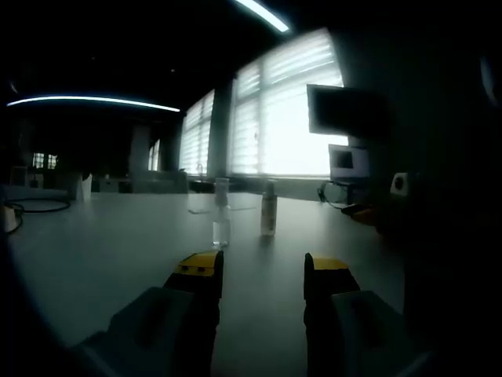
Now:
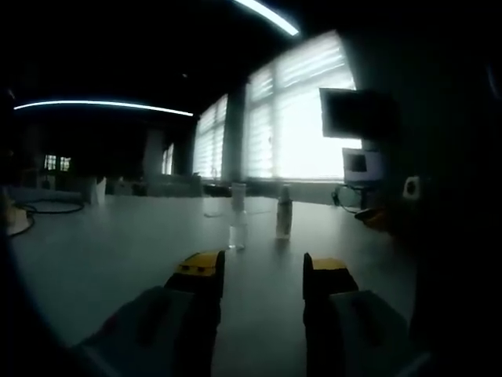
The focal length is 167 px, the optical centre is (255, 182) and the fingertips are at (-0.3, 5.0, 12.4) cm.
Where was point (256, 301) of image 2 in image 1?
[241, 300]
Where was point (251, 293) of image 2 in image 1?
[236, 291]
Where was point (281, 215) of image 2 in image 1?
[266, 211]
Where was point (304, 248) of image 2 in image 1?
[290, 244]
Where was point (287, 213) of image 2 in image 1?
[271, 208]
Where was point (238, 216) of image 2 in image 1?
[221, 212]
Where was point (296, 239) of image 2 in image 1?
[282, 236]
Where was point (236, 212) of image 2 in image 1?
[219, 208]
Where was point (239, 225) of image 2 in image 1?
[223, 221]
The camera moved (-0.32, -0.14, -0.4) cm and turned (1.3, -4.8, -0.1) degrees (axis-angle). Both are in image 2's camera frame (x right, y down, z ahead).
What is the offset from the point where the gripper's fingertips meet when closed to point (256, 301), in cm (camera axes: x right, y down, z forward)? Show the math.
In image 1: (241, 300)
Lens distortion: too large to triangulate
Depth ≈ 13.9 cm
Right of the camera ≈ 0.1 cm
Down from the camera ≈ 12.3 cm
Offset = (right, down, depth) - fingertips = (0.1, 12.3, 13.9) - (-0.3, 5.0, 12.4) = (0.4, 7.3, 1.5) cm
Between the fingers? no
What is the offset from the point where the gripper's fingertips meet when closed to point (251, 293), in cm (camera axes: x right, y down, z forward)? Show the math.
In image 1: (236, 291)
Lens distortion: too large to triangulate
Depth ≈ 15.5 cm
Right of the camera ≈ -0.4 cm
Down from the camera ≈ 12.3 cm
Offset = (right, down, depth) - fingertips = (-0.4, 12.3, 15.5) - (-0.3, 5.0, 12.4) = (-0.1, 7.3, 3.1) cm
Between the fingers? no
